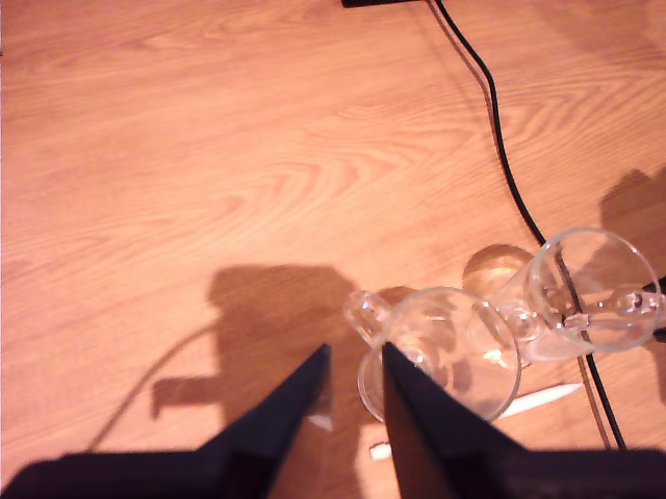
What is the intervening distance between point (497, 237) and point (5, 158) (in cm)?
36.5

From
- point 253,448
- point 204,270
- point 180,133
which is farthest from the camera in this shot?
point 180,133

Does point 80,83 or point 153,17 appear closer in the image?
point 80,83

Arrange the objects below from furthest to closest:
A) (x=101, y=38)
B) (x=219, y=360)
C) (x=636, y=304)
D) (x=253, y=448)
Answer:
(x=101, y=38), (x=219, y=360), (x=636, y=304), (x=253, y=448)

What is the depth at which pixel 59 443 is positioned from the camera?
0.917 ft

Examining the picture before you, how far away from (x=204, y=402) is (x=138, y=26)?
31.3cm

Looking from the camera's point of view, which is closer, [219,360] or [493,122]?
[219,360]

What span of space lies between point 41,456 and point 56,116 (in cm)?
24.1

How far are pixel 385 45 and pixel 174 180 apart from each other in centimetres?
21.6

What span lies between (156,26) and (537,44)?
33.3cm

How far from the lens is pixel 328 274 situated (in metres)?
0.332

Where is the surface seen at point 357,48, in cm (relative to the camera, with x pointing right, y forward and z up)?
(1.1, 40.7, 18.2)

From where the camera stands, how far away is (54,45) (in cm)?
38.1

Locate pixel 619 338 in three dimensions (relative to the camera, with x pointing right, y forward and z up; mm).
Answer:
(124, 214, -36)

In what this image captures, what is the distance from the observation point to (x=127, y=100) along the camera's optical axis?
0.368m

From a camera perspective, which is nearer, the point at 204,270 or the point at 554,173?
the point at 204,270

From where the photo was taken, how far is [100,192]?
1.110ft

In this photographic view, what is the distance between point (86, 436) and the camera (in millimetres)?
282

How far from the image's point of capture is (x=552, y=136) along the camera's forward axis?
0.393 m

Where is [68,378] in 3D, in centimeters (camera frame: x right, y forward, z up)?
(-17.1, 29.2, -7.4)

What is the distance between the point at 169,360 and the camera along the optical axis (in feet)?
0.991

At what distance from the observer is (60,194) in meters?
0.335

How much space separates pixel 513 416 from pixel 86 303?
0.289 m
